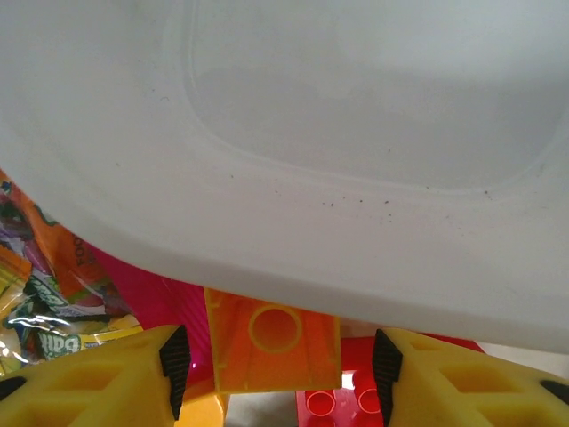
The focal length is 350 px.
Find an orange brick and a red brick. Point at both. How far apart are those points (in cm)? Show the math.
Orange brick: pixel (271, 342), depth ≈ 8.7 cm
Red brick: pixel (356, 400), depth ≈ 11.3 cm
Offset across the image ≈ 3.9 cm
Depth offset = 11.3 - 8.7 = 2.6 cm
Straight-line distance = sqrt(offset across the image^2 + depth offset^2) = sqrt(3.9^2 + 2.6^2) = 4.7 cm
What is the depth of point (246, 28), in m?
0.109
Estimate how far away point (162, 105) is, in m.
0.115
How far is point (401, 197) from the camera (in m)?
0.118
